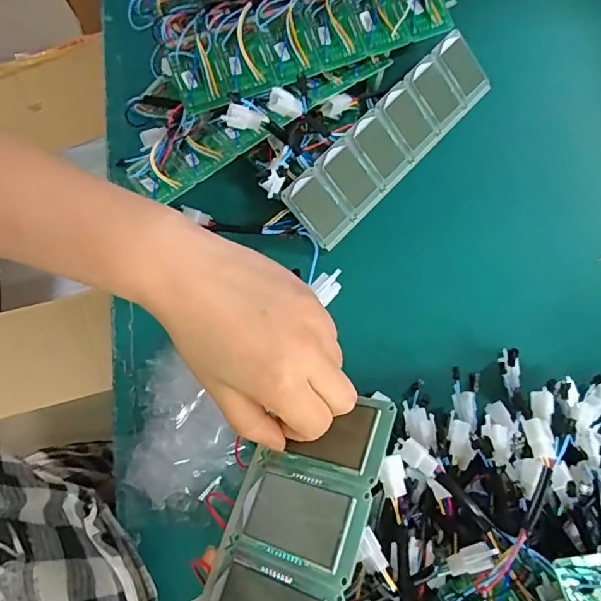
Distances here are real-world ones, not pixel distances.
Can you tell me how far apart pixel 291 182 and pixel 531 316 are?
0.964 feet

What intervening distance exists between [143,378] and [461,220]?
1.243 ft

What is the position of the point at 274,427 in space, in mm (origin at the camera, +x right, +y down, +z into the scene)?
(-15, 71, 281)

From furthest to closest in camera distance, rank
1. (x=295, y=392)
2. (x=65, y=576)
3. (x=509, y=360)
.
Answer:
(x=509, y=360), (x=65, y=576), (x=295, y=392)

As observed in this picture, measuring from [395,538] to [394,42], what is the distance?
0.479 meters

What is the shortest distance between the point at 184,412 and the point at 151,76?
1.247ft

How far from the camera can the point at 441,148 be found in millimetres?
578

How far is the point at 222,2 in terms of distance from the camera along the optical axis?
52.3 cm

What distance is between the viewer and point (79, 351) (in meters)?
0.995

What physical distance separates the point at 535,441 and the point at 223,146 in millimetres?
388

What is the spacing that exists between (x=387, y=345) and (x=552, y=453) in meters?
0.185

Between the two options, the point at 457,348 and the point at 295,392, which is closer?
the point at 295,392

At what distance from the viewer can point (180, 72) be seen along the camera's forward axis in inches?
19.90

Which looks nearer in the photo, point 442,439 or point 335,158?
point 442,439

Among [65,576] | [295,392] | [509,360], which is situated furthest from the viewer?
[509,360]

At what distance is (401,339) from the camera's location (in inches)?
20.39

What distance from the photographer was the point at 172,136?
0.505 meters

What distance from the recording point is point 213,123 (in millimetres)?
515

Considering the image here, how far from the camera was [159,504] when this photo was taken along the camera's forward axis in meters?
0.474

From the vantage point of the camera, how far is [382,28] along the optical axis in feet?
1.716

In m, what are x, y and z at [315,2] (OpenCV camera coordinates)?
(0.016, -0.312, 0.522)

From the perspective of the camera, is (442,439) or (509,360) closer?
(442,439)

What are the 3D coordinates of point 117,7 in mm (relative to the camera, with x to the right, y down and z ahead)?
(-226, -360, 612)
